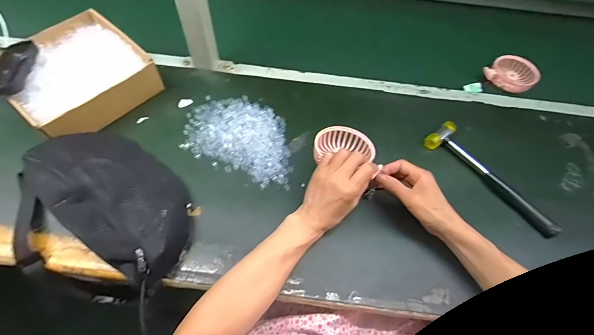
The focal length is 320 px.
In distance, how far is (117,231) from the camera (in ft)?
1.380

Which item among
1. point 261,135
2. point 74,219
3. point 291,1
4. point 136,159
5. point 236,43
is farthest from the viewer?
point 236,43

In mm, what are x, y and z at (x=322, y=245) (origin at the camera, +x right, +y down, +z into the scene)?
(39, 120, 495)

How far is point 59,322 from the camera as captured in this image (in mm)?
960

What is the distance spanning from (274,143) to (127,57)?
29.3 cm

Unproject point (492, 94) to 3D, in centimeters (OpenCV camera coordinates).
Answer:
(39.3, -14.6, 64.9)

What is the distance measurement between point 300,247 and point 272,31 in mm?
817

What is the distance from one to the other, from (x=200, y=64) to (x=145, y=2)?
22.40 inches

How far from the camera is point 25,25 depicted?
938 mm

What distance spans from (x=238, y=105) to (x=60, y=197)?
0.303 meters

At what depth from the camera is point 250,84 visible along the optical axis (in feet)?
2.043

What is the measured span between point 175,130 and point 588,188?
2.333 feet

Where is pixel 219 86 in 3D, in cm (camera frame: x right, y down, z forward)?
(-14.9, -15.7, 62.3)

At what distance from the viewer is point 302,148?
1.855 feet

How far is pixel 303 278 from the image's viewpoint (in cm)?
47.0

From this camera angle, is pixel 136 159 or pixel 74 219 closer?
pixel 74 219

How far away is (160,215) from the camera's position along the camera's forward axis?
44.3cm

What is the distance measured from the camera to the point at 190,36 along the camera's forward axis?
579 mm

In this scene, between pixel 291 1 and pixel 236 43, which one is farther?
pixel 236 43

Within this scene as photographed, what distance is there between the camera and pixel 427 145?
57.3cm

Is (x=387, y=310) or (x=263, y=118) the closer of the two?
(x=387, y=310)

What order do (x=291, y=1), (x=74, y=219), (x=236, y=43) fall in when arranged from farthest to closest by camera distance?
(x=236, y=43) > (x=291, y=1) > (x=74, y=219)

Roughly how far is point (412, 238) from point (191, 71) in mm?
504
